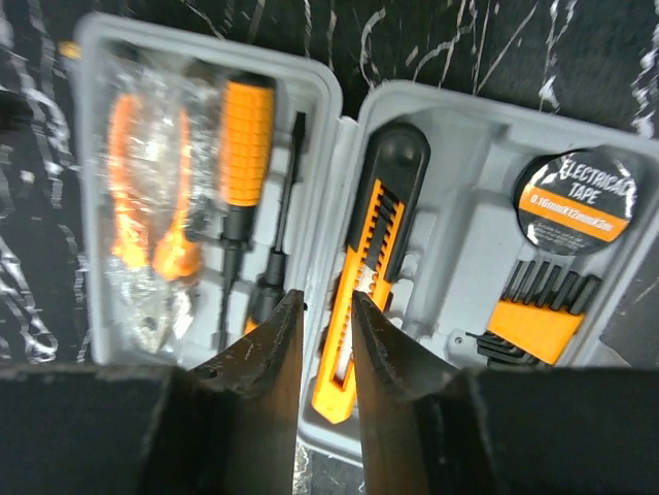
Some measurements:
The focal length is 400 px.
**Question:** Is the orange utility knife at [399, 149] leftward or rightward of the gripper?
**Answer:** right

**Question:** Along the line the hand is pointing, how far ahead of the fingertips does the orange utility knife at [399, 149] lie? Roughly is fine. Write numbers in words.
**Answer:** six centimetres

